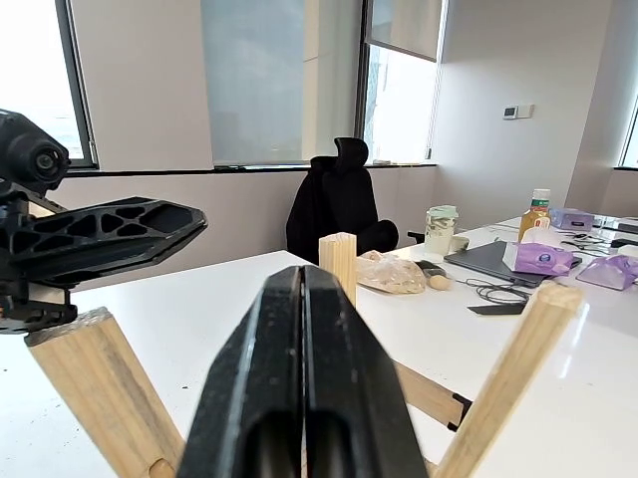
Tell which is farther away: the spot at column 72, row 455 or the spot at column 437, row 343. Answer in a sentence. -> Of the two, the spot at column 72, row 455 and the spot at column 437, row 343, the farther is the spot at column 437, row 343.
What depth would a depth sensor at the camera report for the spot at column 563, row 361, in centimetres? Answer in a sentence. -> The camera sees the spot at column 563, row 361 at a depth of 42.4 centimeters.
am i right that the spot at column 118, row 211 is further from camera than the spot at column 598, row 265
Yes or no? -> No
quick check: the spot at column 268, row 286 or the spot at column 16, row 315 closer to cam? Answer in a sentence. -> In the depth comparison of the spot at column 268, row 286 and the spot at column 16, row 315, the closer one is the spot at column 268, row 286.
